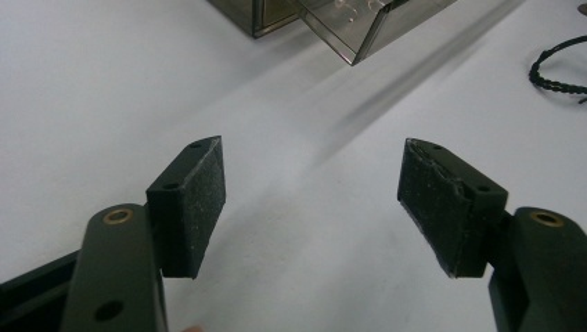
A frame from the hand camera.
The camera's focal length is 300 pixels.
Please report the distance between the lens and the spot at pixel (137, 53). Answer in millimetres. approximately 167 millimetres
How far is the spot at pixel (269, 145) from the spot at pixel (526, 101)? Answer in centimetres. approximately 17.0 centimetres
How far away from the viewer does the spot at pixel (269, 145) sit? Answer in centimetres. approximately 15.0 centimetres
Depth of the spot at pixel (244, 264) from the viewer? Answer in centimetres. approximately 12.1 centimetres
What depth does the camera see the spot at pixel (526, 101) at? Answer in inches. approximately 7.5 inches
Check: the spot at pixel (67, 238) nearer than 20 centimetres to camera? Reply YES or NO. YES
